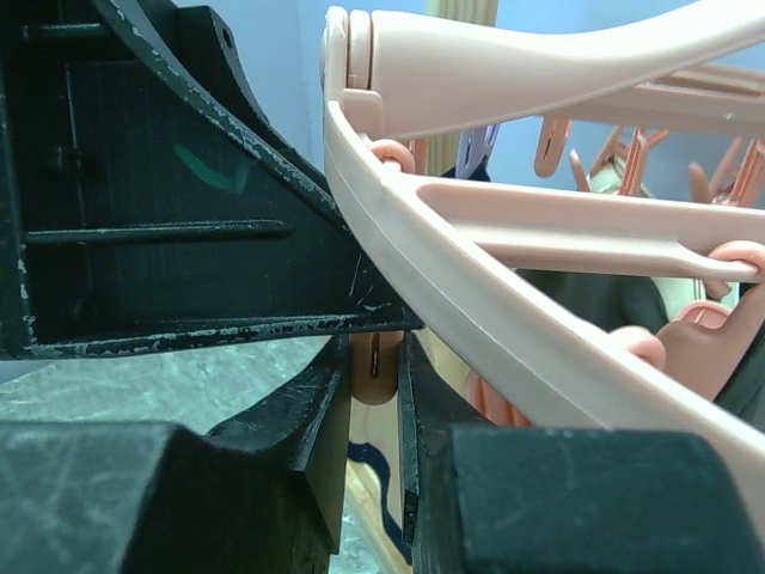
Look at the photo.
[request] How long is a straight line from the fingertips to the pink peg located at x=378, y=365? (in millimetres) A rough figure will do. Digits only.
[reply] 21
